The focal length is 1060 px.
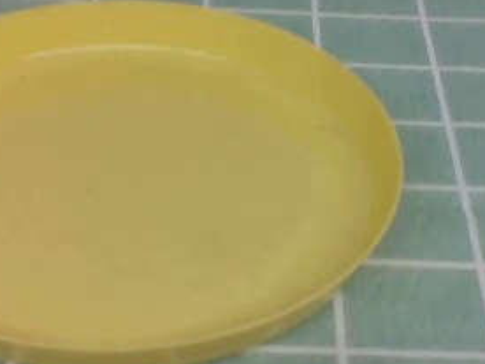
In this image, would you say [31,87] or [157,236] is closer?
[157,236]

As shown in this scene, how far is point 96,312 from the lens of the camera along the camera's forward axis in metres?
0.336

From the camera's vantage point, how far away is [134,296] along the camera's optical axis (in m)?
0.342

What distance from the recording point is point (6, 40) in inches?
17.04

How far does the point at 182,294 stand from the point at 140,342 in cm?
2.4

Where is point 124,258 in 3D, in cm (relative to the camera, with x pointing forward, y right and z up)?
(35.5, -4.0, -2.5)

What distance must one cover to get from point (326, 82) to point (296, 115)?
0.018 meters

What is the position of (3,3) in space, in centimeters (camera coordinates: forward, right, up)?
(47.8, -10.6, 7.9)

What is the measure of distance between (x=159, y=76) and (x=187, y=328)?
13.7cm

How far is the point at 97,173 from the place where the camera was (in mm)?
388

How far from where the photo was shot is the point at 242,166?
1.289 ft

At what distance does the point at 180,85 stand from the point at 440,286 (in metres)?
0.140

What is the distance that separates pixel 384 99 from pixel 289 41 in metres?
0.046

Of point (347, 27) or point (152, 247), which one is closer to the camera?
point (152, 247)

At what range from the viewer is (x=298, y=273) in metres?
0.347

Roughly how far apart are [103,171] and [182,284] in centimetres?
6.4

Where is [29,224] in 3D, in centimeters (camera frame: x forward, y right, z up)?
(36.6, -7.3, -1.5)

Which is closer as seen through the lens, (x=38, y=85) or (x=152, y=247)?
(x=152, y=247)

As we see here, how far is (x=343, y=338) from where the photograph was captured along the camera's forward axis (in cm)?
33.5

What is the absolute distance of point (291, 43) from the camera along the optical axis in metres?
0.428

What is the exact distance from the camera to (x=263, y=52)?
0.431m
